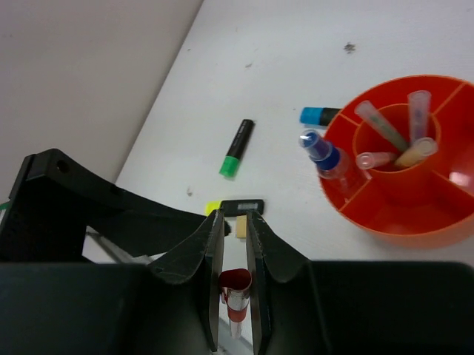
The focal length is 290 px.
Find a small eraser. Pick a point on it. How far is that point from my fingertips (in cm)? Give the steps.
Where the fingertips would meet: pixel (234, 217), depth ~ 14.9 cm
Small eraser: pixel (239, 236), depth ~ 42.6 cm
Forward = object depth - fingertip depth = 42.6 - 14.9 = 27.7 cm
Right of the fingertips ~ 0.7 cm
Down from the fingertips ~ 6.7 cm
Distance = sqrt(forward**2 + right**2 + down**2) = sqrt(27.7**2 + 0.7**2 + 6.7**2) = 28.5 cm
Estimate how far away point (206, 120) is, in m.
0.59
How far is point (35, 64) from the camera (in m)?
0.57
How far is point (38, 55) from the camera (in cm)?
57.2
